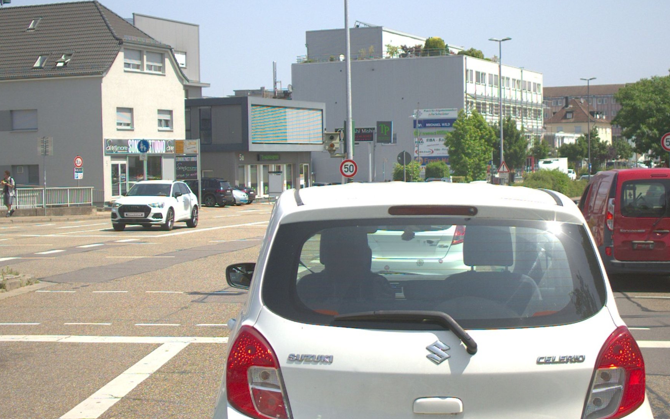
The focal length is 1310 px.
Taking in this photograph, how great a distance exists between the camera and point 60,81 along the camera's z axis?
250 ft

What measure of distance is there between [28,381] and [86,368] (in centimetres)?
66

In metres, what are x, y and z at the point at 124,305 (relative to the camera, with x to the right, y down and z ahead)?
(-2.63, 1.19, 16.40)

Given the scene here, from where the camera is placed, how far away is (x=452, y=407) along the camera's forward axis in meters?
4.34

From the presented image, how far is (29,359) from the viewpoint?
11.4 m

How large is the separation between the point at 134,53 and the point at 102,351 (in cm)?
6678

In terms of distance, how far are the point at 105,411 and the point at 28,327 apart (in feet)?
16.9

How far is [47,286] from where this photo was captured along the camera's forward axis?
63.0ft

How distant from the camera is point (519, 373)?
14.4 feet

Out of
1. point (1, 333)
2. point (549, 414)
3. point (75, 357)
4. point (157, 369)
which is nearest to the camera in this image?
point (549, 414)

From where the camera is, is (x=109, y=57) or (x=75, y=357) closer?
(x=75, y=357)

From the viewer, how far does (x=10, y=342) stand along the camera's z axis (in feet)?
41.3

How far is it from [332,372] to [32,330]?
9.71 meters

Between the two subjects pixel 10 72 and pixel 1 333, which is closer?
pixel 1 333

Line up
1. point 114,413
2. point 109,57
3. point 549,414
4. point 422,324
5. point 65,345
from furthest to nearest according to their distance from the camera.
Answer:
point 109,57
point 65,345
point 114,413
point 422,324
point 549,414

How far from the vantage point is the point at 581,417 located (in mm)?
4405

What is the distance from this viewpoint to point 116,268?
2269cm

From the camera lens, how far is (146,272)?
21992 millimetres

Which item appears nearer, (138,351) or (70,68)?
(138,351)

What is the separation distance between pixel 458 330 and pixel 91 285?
15.4 metres

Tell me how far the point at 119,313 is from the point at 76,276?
19.5ft

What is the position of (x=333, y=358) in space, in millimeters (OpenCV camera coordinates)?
(-6, 493, 4399)

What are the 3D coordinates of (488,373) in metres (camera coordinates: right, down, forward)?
(0.51, 0.54, 4.37)
